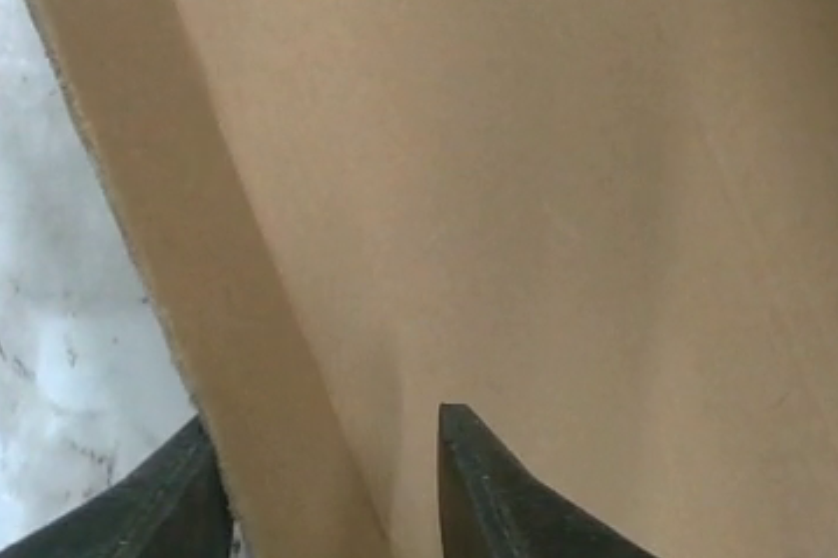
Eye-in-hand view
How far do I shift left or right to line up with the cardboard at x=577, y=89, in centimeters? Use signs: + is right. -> 5.0
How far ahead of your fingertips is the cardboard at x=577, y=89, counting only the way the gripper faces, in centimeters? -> 8.1
